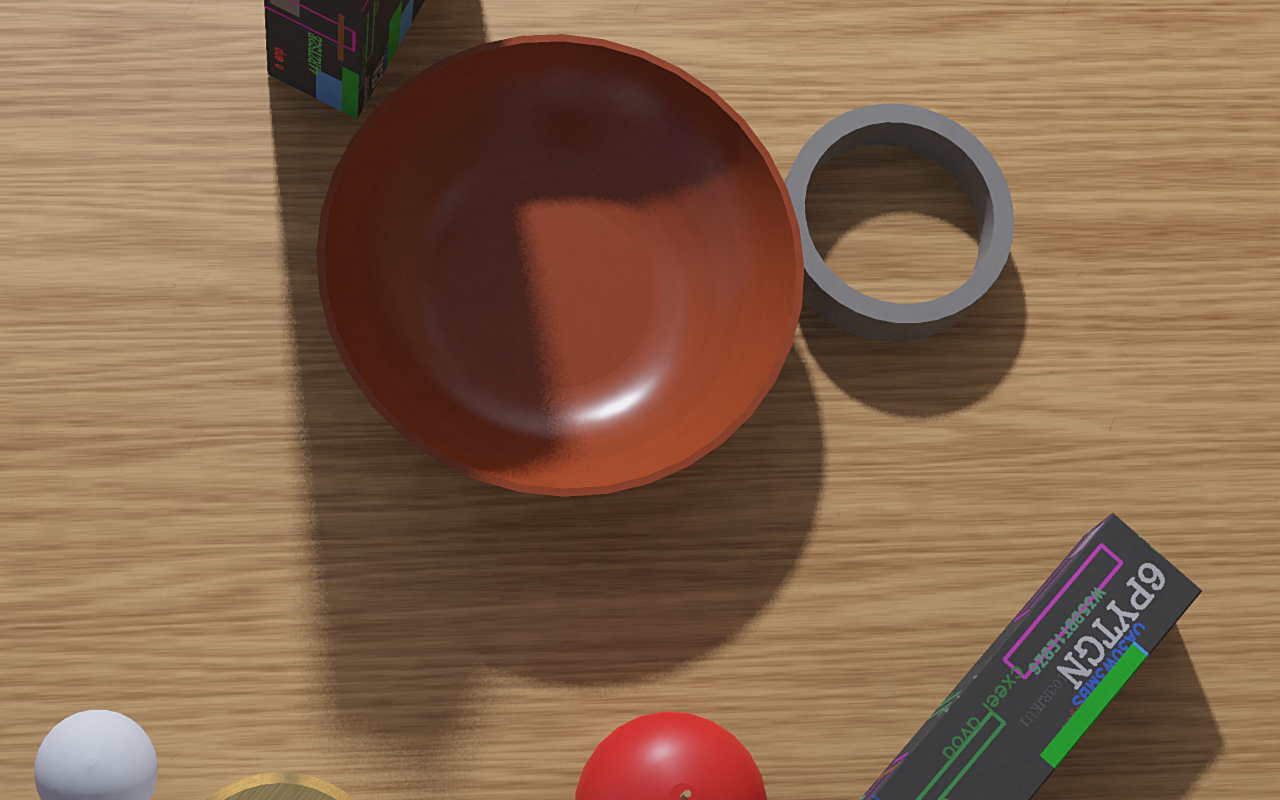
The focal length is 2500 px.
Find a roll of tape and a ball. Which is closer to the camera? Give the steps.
Roll of tape: pixel (952, 157), depth: about 100.4 cm
Ball: pixel (96, 759), depth: about 86.6 cm
Depths: 86.6 < 100.4
Answer: ball
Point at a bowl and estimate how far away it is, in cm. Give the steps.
Pixel: (560, 265)
Endpoints: (390, 95), (730, 435)
Size in the image = sqrt((730 - 390)^2 + (435 - 95)^2) = 481 px
Real size: about 18.3 cm
Distance = focal length * real size / size in the image = 2500 * 18.3 / 481 = 95.1 cm
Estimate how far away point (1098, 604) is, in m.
0.933
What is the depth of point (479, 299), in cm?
97.2
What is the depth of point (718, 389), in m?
0.953
